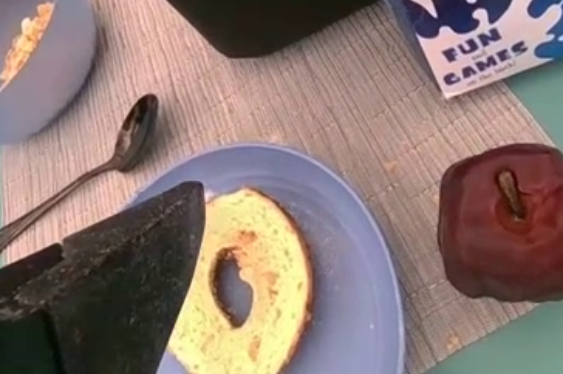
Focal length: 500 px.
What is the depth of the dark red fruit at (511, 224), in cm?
17.6
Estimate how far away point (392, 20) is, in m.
0.32
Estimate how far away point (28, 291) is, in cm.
5.9
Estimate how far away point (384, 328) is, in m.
0.22
